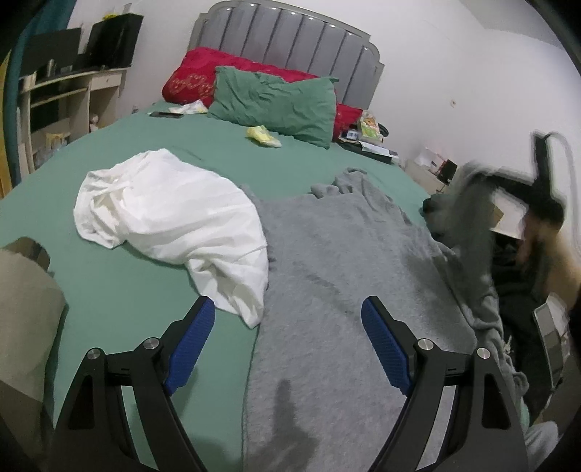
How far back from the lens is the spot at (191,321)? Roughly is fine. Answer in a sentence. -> The spot at (191,321) appears at a camera distance of 3 inches.
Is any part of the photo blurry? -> Yes, the area at the right edge, around a raised arm or gripper, is blurred.
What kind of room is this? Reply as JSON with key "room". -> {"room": "bedroom"}
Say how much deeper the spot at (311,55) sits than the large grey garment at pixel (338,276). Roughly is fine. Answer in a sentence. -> The range offset of the spot at (311,55) beyond the large grey garment at pixel (338,276) is 35 inches.
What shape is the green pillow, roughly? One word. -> Rectangular
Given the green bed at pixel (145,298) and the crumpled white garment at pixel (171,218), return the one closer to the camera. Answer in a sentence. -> Comparing how far the green bed at pixel (145,298) and the crumpled white garment at pixel (171,218) are from the camera, the nearer is the green bed.
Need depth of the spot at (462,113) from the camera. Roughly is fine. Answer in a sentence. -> The depth of the spot at (462,113) is 62 inches.
